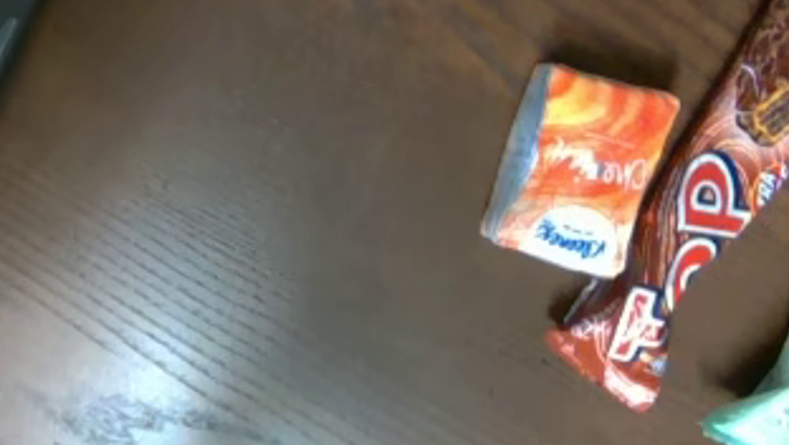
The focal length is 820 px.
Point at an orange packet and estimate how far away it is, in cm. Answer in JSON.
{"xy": [590, 127], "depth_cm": 30.9}
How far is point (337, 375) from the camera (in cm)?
37.1
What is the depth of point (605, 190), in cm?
31.3
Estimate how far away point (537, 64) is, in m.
0.336
